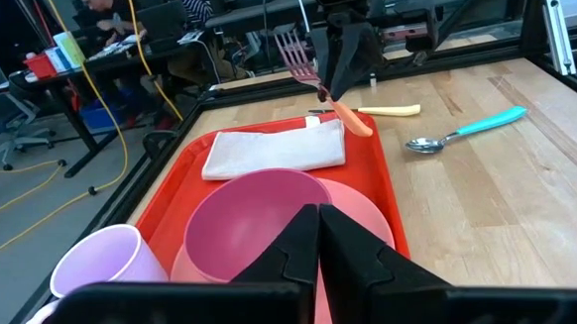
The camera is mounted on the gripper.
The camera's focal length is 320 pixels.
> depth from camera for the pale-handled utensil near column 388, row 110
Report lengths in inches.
Approximately 23.0 inches
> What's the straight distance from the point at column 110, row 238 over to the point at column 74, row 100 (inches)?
Approximately 150.5 inches
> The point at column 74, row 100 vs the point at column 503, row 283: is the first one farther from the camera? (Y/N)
Y
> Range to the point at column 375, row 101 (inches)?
Approximately 25.4 inches
